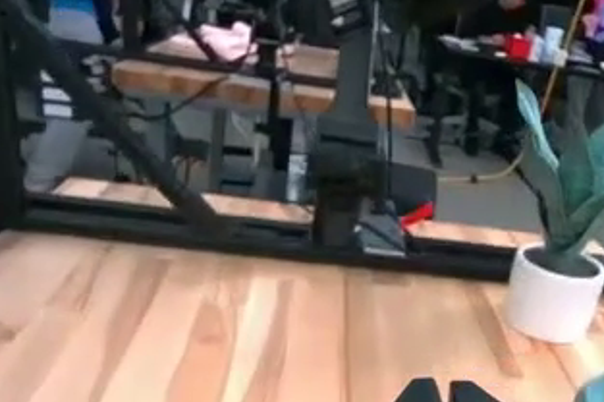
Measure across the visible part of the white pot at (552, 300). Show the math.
True size ≈ 9.3 cm
Opposite edges: (509, 284), (597, 307)
Size in the image = sqrt((597 - 509)^2 + (307 - 284)^2) = 91 px
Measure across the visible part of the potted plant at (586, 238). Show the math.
True size ≈ 21.7 cm
Opposite edges: (571, 340), (603, 126)
Size in the image = sqrt((603 - 571)^2 + (340 - 126)^2) = 216 px
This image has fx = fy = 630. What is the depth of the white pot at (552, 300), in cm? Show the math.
Distance = focal length * true size / size in the image = 630 * 9.3 / 91 = 64.4 cm
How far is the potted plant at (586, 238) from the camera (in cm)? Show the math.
Distance = focal length * true size / size in the image = 630 * 21.7 / 216 = 63.3 cm
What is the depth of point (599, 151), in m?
0.609
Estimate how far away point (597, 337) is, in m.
0.684
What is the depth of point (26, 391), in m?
0.460
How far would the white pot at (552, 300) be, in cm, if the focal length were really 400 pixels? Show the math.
Distance = focal length * true size / size in the image = 400 * 9.3 / 91 = 40.9 cm
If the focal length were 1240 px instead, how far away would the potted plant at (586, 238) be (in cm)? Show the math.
Distance = focal length * true size / size in the image = 1240 * 21.7 / 216 = 124.6 cm
